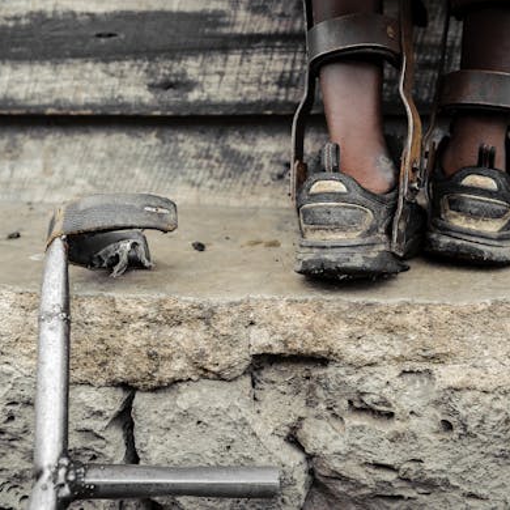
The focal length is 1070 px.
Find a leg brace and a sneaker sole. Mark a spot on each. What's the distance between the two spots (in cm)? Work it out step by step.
Leg brace: pixel (364, 43), depth ≈ 76.4 cm
Sneaker sole: pixel (347, 262), depth ≈ 72.2 cm
Difference across the image ≈ 15.3 cm
Depth difference = 76.4 - 72.2 = 4.2 cm
Distance = √(difference across the image² + depth difference²) = √(15.3² + 4.2²) = 15.9 cm
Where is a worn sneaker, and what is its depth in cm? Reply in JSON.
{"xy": [344, 225], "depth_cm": 73.1}
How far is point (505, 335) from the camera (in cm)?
71.5
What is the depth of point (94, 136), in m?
0.994
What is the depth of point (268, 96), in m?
0.972
